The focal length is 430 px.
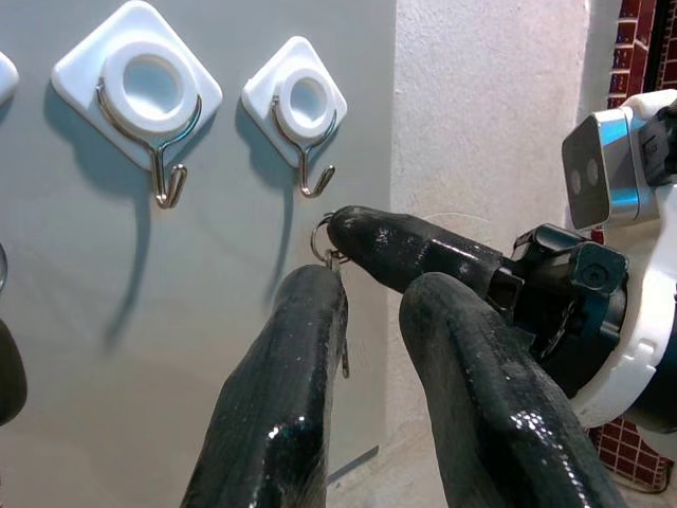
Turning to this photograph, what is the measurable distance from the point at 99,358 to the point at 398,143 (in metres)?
0.18

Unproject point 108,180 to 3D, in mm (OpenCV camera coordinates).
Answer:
(-77, -24, 141)

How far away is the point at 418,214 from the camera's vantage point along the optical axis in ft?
0.85

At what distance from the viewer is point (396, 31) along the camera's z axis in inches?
8.72

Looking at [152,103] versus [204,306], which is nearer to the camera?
[152,103]

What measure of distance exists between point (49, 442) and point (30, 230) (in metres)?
0.07

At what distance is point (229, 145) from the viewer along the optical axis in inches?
6.58

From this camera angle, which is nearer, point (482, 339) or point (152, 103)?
point (482, 339)

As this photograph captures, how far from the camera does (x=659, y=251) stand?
0.13m

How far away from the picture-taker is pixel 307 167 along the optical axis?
0.19m

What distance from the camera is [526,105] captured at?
0.33 m

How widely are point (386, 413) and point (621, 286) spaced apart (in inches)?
6.89

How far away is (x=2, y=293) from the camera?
128 mm

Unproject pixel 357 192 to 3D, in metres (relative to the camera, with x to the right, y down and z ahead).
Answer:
(0.008, -0.031, 0.216)

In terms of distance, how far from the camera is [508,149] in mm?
322

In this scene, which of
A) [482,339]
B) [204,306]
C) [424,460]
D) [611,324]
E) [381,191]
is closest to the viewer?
[482,339]

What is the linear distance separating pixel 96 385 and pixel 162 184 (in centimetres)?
7.5
